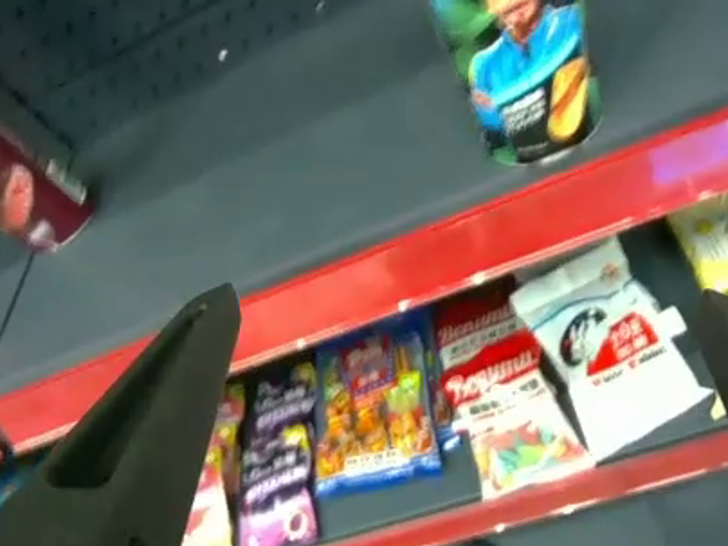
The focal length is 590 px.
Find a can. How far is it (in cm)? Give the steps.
Position in the image: (512, 38)
Edges: (464, 85), (588, 62)
Apparent size = √((588 - 464)² + (85 - 62)²) = 126 px
Physical size ≈ 5.5 cm
Distance from the camera = focal length × physical size / apparent size = 590 × 5.5 / 126 = 25.8 cm
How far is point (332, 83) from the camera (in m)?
0.431
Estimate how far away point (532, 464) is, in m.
0.632
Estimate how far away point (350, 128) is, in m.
0.385
